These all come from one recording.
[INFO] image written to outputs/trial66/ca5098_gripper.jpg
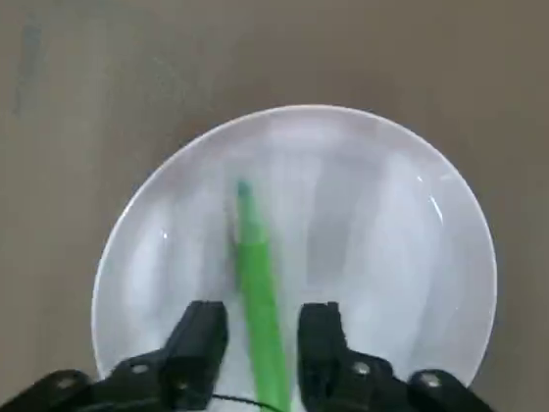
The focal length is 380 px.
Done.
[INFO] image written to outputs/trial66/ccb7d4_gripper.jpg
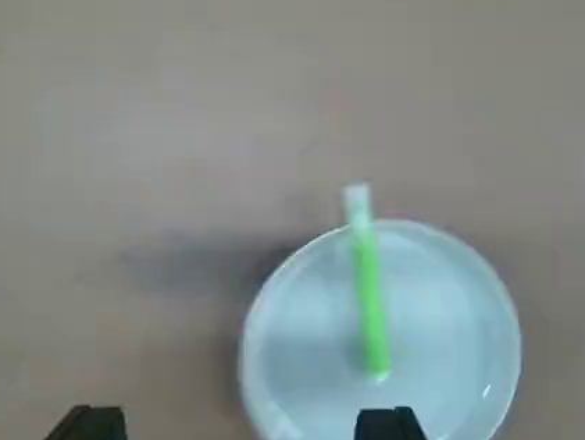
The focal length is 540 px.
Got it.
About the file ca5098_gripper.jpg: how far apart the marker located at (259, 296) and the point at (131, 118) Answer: 9.7 centimetres.
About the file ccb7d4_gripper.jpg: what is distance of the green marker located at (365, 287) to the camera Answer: 36.1 centimetres.
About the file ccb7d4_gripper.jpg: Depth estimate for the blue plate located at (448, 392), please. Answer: 36.7 centimetres.
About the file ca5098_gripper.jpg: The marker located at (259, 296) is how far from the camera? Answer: 17.7 centimetres.
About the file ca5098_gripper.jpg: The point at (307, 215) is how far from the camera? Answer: 17.4 centimetres.
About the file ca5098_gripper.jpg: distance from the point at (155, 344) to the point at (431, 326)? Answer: 13.4 centimetres.
